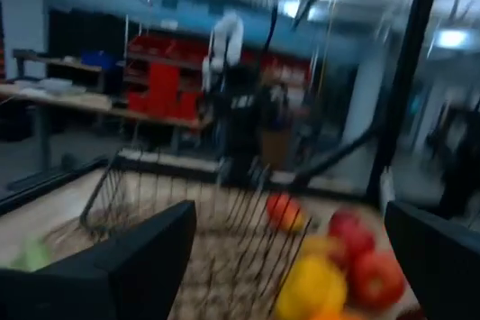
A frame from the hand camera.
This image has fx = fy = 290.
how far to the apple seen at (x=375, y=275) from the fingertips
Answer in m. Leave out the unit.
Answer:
0.322
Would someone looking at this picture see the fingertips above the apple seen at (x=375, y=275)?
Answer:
yes
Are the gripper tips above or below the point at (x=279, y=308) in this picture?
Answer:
above
